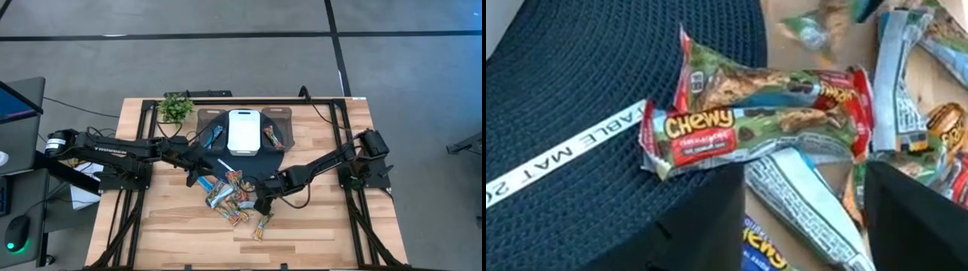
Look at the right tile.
1. Give the horizontal offset in the image from the fingertips to the white label at pixel (552, 160). A rough figure will do. Don't use digits.
left one hundred six millimetres
